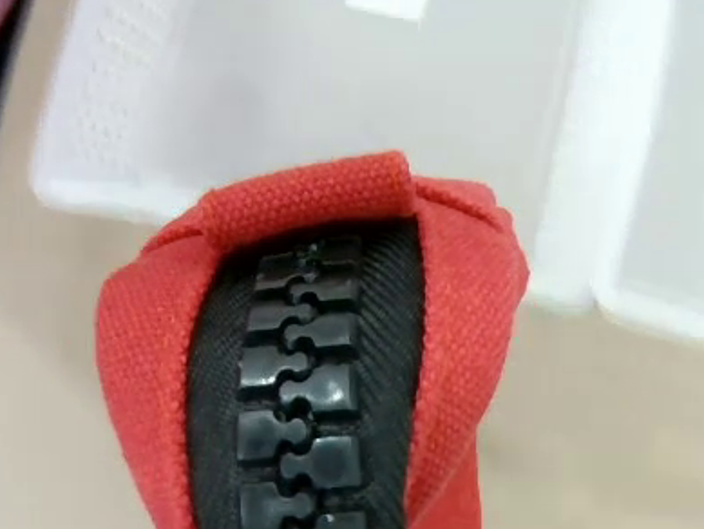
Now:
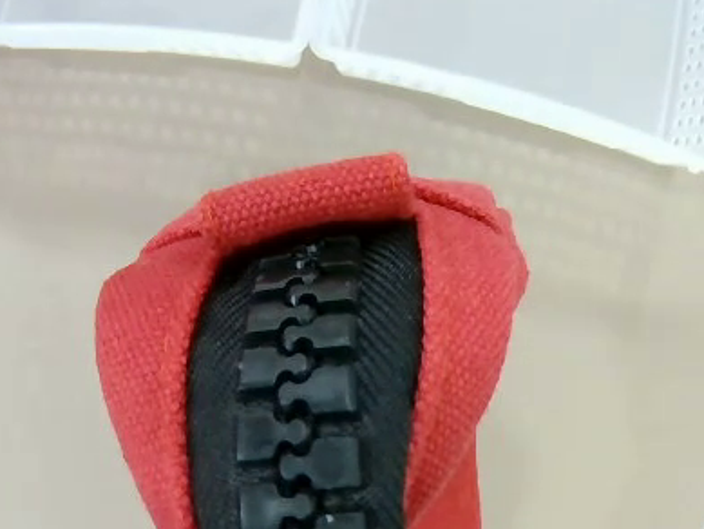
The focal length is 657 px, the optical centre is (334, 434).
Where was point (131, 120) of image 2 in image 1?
hidden
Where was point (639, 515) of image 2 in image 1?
out of view
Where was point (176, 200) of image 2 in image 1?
hidden
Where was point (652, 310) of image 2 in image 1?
out of view
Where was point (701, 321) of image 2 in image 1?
out of view
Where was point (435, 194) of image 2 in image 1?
on the gripper
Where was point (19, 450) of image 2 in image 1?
out of view
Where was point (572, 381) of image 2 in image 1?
out of view
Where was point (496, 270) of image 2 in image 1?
on the gripper
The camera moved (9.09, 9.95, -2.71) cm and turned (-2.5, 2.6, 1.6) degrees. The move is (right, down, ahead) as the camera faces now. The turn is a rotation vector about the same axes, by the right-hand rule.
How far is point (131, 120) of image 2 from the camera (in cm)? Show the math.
Match in image 1: hidden, so can't triangulate
Depth ≈ 32.6 cm
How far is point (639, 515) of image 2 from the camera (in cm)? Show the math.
Match in image 1: out of view, so can't triangulate
Depth ≈ 39.7 cm
